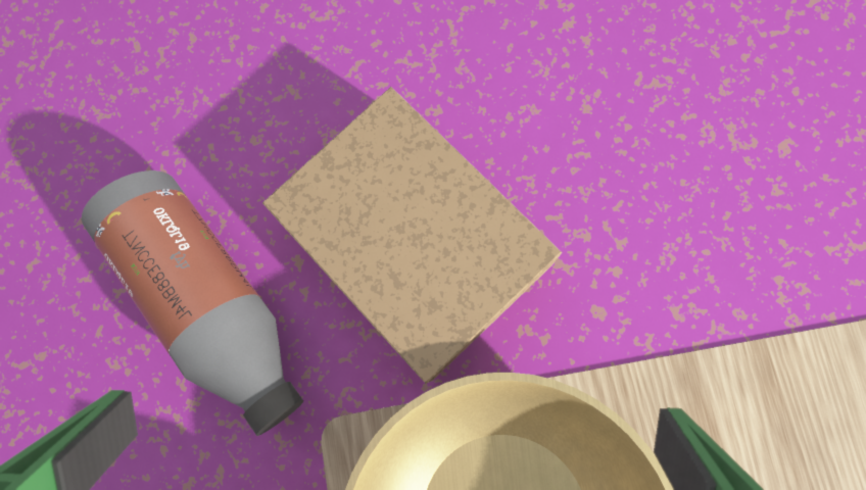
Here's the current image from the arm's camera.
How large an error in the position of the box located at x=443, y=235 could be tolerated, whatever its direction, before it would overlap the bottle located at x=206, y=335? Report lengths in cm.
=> 3.6
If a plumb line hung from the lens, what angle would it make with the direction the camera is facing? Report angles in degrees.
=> 12
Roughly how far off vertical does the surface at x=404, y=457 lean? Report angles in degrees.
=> 40
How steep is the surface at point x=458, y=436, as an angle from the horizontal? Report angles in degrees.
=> 39
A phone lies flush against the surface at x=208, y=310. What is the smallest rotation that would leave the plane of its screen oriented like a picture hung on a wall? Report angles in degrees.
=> 69
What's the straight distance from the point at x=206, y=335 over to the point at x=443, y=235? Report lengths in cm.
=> 13.4
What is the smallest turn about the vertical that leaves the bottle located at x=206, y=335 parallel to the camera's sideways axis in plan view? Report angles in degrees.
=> 51
